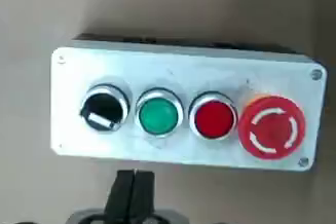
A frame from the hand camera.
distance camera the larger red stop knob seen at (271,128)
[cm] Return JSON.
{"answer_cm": 22.8}

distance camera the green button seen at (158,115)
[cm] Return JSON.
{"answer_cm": 23.9}

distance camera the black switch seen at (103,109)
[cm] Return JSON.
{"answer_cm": 23.8}

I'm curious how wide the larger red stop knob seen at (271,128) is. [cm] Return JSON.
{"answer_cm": 3.9}

